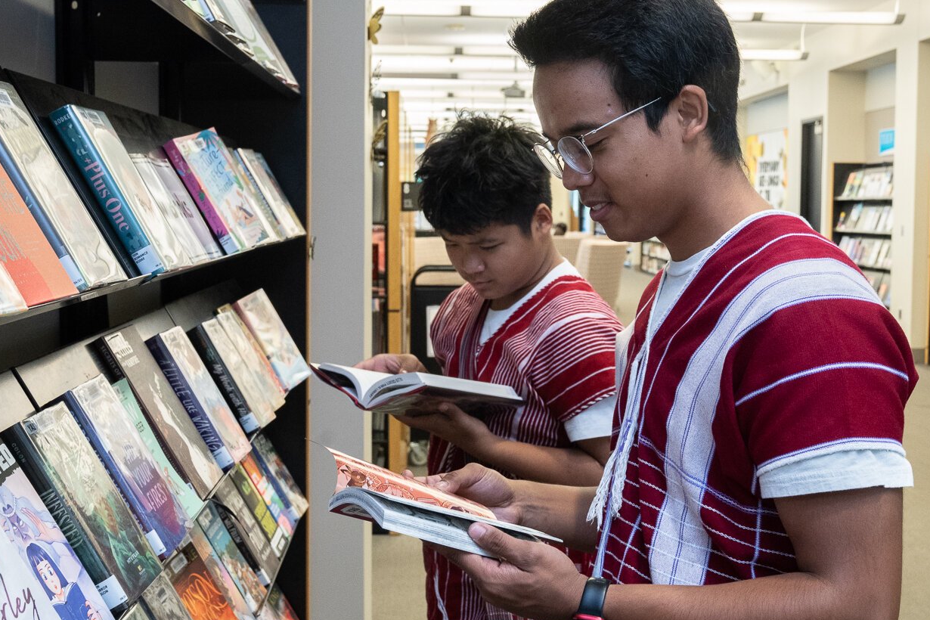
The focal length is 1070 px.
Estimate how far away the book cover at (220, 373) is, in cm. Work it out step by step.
Opposite edges: (200, 323), (259, 429)
Physical size ≈ 21.1 cm
Size in the image = √((259 − 200)² + (429 − 323)²) = 121 px
Depth = focal length × physical size ÷ size in the image = 1070 × 21.1 ÷ 121 = 186.6 cm
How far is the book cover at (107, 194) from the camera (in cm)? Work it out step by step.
Opposite edges: (69, 104), (165, 270)
Physical size ≈ 24.0 cm
Size in the image = √((165 − 69)² + (270 − 104)²) = 192 px
Depth = focal length × physical size ÷ size in the image = 1070 × 24.0 ÷ 192 = 133.8 cm
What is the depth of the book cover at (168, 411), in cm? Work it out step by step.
Opposite edges: (110, 333), (209, 493)
Physical size ≈ 27.1 cm
Size in the image = √((209 − 110)² + (493 − 333)²) = 188 px
Depth = focal length × physical size ÷ size in the image = 1070 × 27.1 ÷ 188 = 154.2 cm
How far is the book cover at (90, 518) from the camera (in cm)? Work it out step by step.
Opposite edges: (31, 416), (142, 593)
Physical size ≈ 23.1 cm
Size in the image = √((142 − 31)² + (593 − 416)²) = 209 px
Depth = focal length × physical size ÷ size in the image = 1070 × 23.1 ÷ 209 = 118.3 cm
